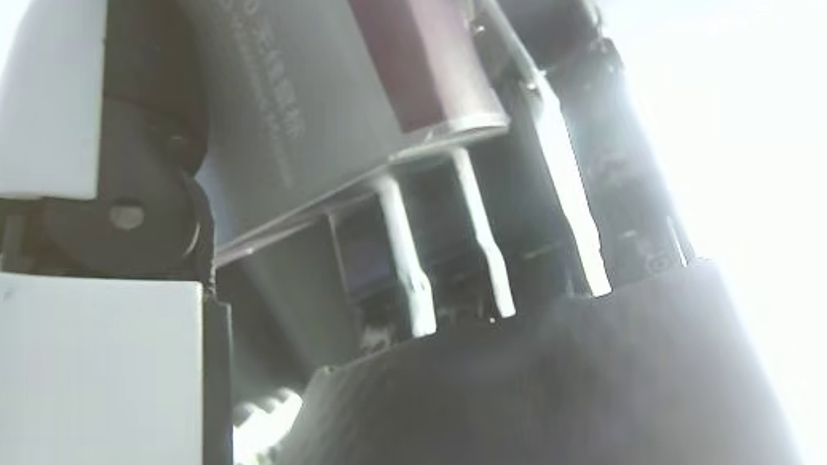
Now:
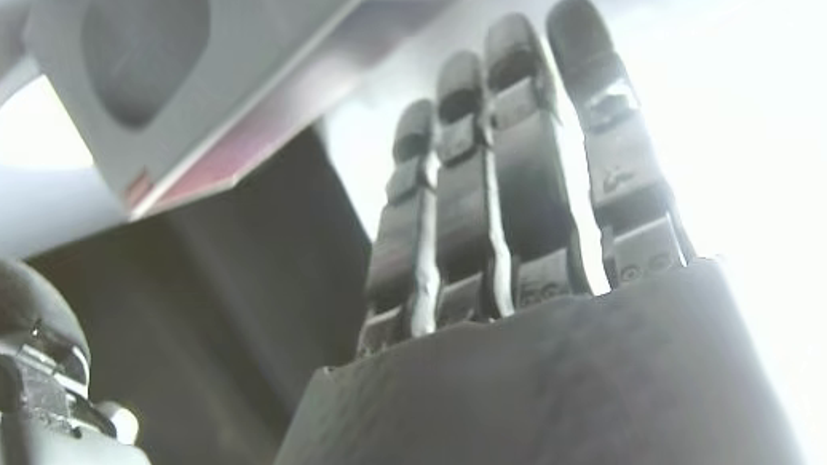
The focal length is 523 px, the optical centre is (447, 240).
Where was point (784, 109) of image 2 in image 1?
[803, 98]
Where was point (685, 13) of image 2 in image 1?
[714, 13]
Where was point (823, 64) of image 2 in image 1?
out of view
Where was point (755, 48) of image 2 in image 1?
[777, 44]
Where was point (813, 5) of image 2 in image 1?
out of view
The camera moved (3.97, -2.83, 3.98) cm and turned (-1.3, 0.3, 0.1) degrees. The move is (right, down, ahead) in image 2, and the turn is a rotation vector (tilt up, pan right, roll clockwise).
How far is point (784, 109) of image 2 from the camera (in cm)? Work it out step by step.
In image 1: (803, 98)
Lens distortion: small
Without the rotation = (803, 98) rotated by (1.3, -0.3, -0.1) degrees = (801, 85)
Shift in y = 85 - 109 = -24 px
Pixels from centre = 85 - 240 = -155 px
Depth = (focal length × move down - pixels from centre × move ahead) / shift = (523 × (-2.83) - (-155) × 3.98) / (-24) = (-1480.09 - (-616.9)) / (-24) = -863.19 / (-24) = 36.0 cm
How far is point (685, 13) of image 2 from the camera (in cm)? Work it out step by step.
In image 1: (714, 13)
Lens distortion: small
Without the rotation = (714, 13) rotated by (1.3, -0.3, -0.1) degrees = (713, -1)
Shift in x = 713 - 685 = 28 px
Pixels from centre = 713 - 447 = 266 px
Depth = (focal length × move right - pixels from centre × move ahead) / shift = (523 × 3.97 - 266 × 3.98) / 28 = (2076.31 - 1058.68) / 28 = 1017.63 / 28 = 36.3 cm
